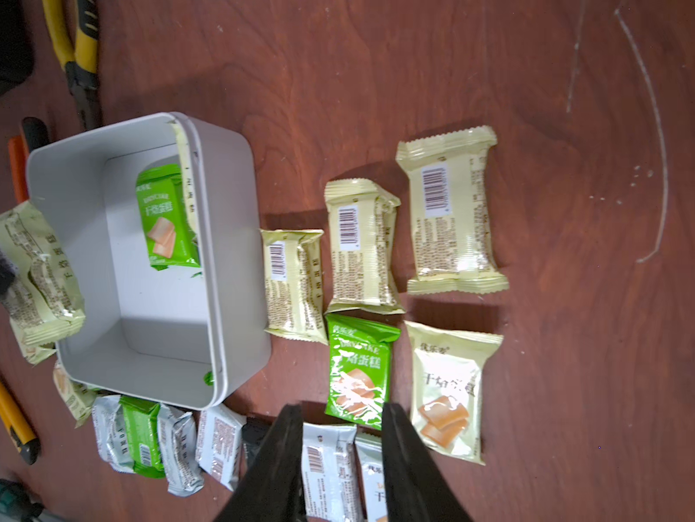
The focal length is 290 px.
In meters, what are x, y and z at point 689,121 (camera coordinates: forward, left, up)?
(0.136, -0.160, 0.061)

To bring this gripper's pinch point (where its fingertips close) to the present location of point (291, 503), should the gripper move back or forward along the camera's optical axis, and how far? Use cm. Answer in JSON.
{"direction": "back", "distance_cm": 2.0}

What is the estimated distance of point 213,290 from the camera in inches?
7.35

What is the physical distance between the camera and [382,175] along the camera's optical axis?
19.1cm

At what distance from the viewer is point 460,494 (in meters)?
0.20

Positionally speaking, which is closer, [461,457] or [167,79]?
[461,457]

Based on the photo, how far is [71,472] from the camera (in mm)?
401

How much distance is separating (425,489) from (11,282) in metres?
0.27

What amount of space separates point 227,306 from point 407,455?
0.16m

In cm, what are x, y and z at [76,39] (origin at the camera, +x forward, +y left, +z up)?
(25.9, 24.4, 18.5)

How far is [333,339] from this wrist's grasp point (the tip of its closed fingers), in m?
0.11

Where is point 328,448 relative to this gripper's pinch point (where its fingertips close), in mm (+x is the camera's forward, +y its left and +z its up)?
(122, 14, -80)

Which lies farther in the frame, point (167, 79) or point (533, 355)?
point (167, 79)

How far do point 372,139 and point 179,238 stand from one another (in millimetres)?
175

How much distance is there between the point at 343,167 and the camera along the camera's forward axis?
0.20 metres

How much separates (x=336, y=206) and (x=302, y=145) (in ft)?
0.17

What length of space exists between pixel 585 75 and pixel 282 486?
0.681ft

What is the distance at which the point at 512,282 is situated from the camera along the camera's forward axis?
17.2 centimetres

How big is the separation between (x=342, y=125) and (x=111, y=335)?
0.30 metres

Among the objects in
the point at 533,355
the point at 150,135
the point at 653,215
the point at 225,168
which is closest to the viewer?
the point at 653,215

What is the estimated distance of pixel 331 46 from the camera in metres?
0.19

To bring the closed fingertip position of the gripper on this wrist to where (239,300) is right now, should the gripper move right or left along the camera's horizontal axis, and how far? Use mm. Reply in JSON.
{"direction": "left", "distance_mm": 77}

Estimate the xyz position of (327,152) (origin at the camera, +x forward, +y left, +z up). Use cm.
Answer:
(20.2, 1.4, 7.0)

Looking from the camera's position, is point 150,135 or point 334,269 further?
point 150,135

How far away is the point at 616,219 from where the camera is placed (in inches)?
5.93

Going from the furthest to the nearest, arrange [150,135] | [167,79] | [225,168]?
[167,79], [150,135], [225,168]

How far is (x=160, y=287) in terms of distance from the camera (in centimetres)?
27.7
